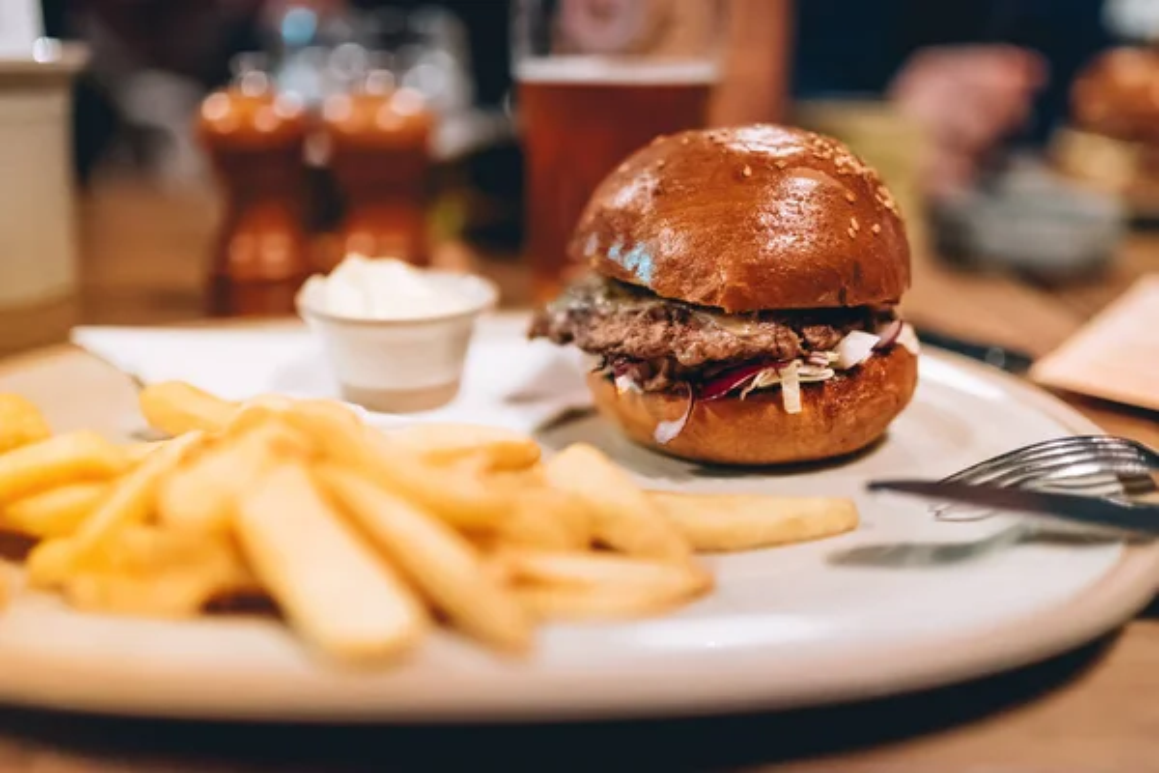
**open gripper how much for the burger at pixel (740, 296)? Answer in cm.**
Something like 11 cm.

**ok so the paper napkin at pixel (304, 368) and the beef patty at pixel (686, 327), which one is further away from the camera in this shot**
Looks like the paper napkin.

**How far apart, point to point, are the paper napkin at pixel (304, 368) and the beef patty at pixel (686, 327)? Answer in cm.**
About 16 cm, straight-line.

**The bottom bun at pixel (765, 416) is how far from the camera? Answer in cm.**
Approximately 50 cm.

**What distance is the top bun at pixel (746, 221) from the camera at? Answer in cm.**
The depth is 50 cm.

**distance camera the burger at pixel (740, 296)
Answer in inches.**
Maybe 19 in.

